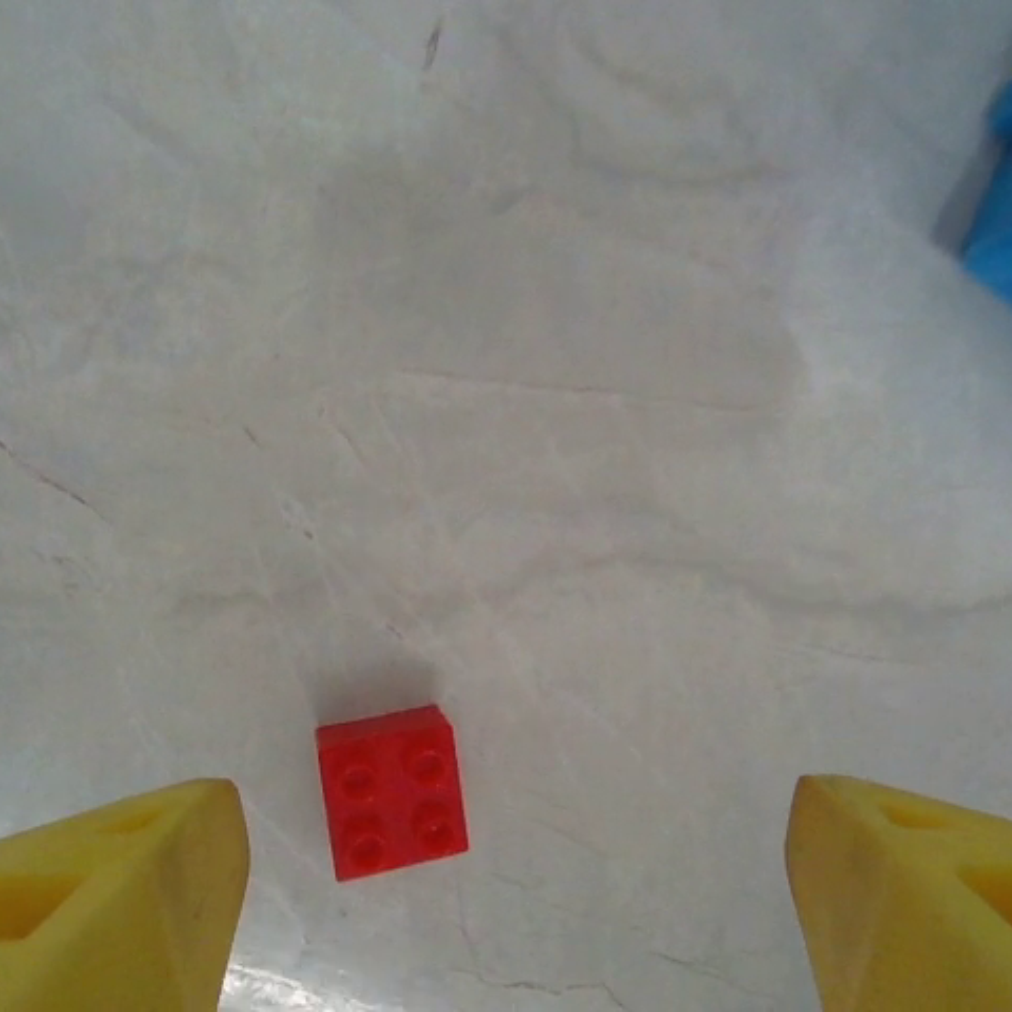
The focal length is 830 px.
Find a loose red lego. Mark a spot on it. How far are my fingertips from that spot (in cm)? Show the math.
Where the fingertips would meet: at (515, 822), depth: about 9.3 cm
Loose red lego: at (393, 791), depth: about 19.0 cm
Forward = object depth - fingertip depth = 19.0 - 9.3 = 9.7 cm
Right of the fingertips: about -2.7 cm
Down from the fingertips: about 3.0 cm
Total distance = sqrt(forward^2 + right^2 + down^2) = sqrt(9.7^2 + (-2.7)^2 + 3.0^2) = 10.5 cm
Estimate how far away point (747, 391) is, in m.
0.23
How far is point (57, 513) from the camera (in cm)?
18.8
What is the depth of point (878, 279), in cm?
24.3
